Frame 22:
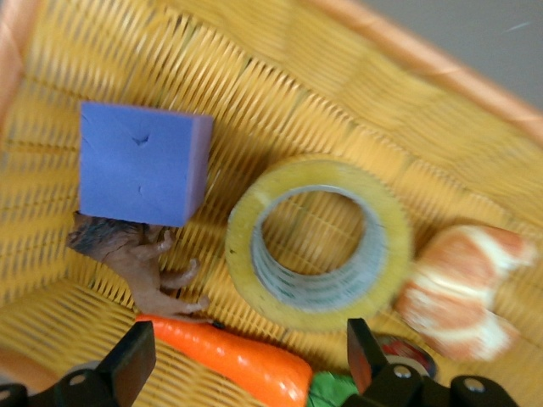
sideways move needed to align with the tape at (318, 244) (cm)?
right: 4.3 cm

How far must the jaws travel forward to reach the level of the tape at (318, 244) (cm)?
7.4 cm

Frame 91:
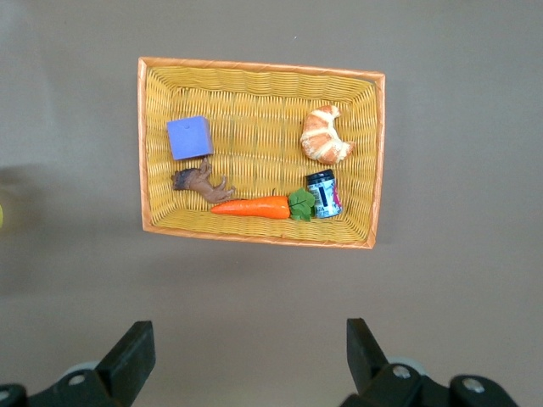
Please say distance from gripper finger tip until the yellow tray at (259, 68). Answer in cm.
43.6 cm

